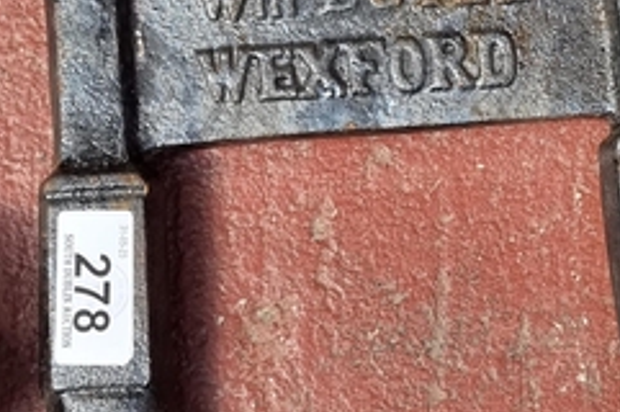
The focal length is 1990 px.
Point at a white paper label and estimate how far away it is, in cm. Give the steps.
Location: (93, 289)
Edges: (91, 364), (96, 209)
Span in the image = sqrt((96 - 91)^2 + (364 - 209)^2) = 155 px
Real span ≈ 4.1 cm
Distance from the camera = focal length * real span / span in the image = 1990 * 4.1 / 155 = 52.6 cm
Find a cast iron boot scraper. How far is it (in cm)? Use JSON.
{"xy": [382, 65], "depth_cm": 54.1}
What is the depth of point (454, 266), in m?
0.56
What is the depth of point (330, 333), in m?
0.55
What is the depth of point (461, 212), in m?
0.56
